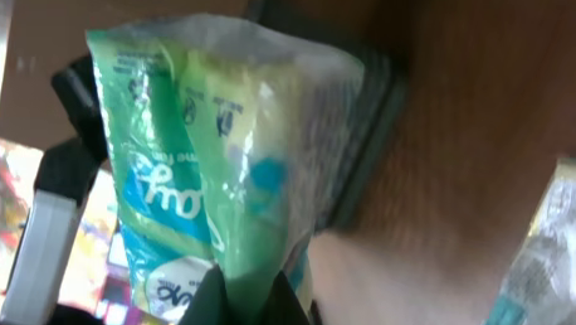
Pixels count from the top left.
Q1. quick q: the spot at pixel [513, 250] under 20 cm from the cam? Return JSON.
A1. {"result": false}

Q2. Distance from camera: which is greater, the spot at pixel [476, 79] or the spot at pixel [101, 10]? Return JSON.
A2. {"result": "spot at pixel [101, 10]"}

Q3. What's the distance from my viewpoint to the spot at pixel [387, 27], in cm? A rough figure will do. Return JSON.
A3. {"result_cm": 83}

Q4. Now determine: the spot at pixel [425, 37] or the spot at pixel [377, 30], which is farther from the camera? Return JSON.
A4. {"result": "spot at pixel [377, 30]"}

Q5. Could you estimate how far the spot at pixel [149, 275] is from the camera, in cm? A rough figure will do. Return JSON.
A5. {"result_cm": 11}

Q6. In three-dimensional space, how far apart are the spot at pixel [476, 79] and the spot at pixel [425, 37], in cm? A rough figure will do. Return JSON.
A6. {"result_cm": 18}

